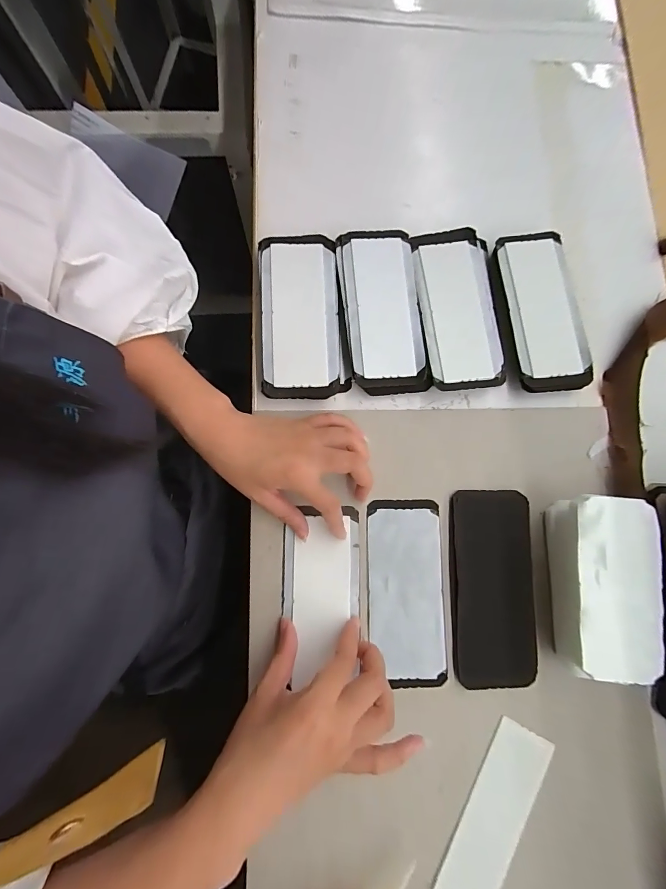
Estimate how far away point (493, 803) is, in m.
0.32
